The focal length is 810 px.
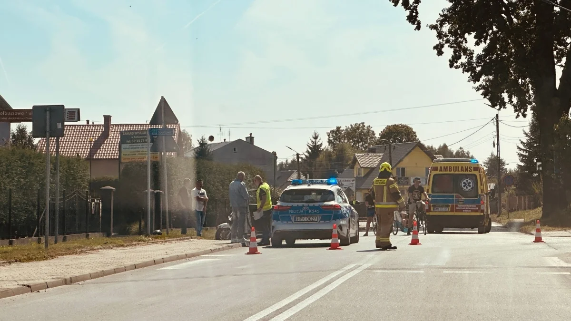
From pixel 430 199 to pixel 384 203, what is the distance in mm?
11801

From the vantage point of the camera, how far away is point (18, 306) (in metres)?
9.72

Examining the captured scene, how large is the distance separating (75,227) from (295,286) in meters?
15.4

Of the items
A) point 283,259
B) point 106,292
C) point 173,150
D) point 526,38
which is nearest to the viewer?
point 106,292

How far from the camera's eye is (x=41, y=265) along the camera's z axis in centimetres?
1460

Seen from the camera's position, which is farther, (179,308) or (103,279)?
(103,279)

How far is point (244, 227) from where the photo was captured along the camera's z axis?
2145cm

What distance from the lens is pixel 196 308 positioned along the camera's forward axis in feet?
29.3

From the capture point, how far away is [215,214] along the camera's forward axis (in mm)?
34031

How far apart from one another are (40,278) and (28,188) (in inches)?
509

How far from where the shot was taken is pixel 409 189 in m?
26.6

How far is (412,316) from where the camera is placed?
8008 millimetres

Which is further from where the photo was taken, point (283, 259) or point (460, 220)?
point (460, 220)

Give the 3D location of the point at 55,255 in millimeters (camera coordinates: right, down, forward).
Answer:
(-4644, 1925, 16359)

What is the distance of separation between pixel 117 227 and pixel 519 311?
25.6m

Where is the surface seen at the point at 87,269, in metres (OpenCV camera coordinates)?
(-3.39, 1.86, 13.83)

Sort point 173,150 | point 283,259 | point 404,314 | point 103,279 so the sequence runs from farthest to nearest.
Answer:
point 173,150, point 283,259, point 103,279, point 404,314

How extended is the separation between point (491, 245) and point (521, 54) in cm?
1719

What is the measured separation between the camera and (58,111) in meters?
17.4

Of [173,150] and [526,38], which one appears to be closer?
[173,150]

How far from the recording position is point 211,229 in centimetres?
2983

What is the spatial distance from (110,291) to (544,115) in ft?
91.6

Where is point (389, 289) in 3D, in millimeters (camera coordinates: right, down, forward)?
(1317, 1633, 10242)
